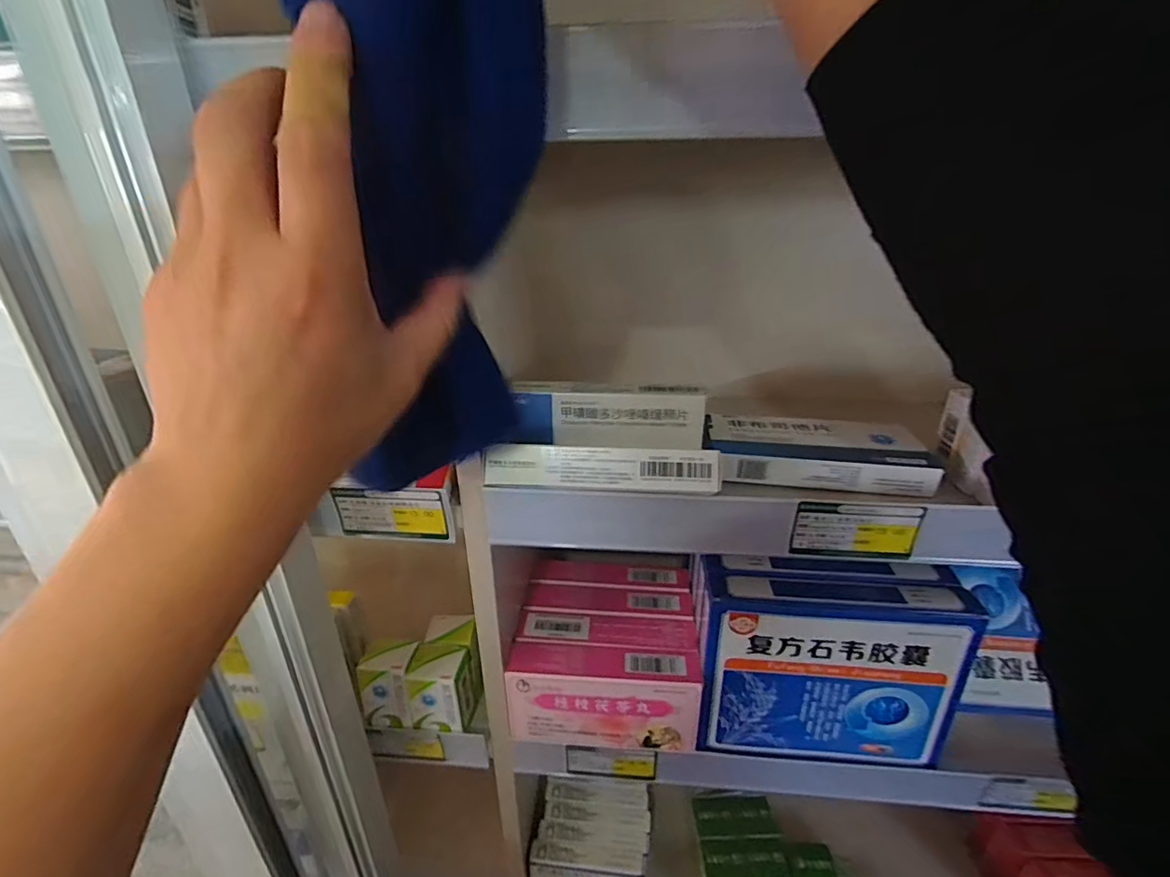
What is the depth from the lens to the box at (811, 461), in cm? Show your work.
Edge pixels: (705, 445), (940, 464)
True span across the line of sight ≈ 16.0 cm
Apparent span = √((940 - 705)² + (464 - 445)²) = 236 px
Focal length ≈ 540 px
Distance from the camera = focal length × true span / apparent span = 540 × 16.0 / 236 = 36.6 cm
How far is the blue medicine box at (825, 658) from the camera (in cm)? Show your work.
Edge pixels: (701, 647), (974, 662)
True span across the line of sight ≈ 19.4 cm
Apparent span = √((974 - 701)² + (662 - 647)²) = 273 px
Distance from the camera = focal length × true span / apparent span = 540 × 19.4 / 273 = 38.4 cm
